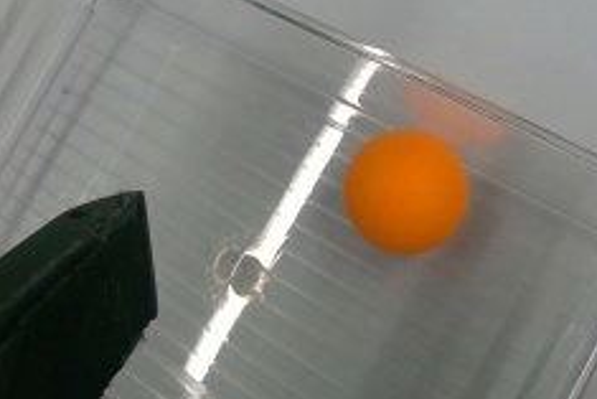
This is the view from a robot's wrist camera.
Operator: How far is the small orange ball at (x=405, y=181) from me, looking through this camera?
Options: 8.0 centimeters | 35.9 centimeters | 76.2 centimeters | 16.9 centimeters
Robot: 16.9 centimeters
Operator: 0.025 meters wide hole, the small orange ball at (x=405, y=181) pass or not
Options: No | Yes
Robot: No
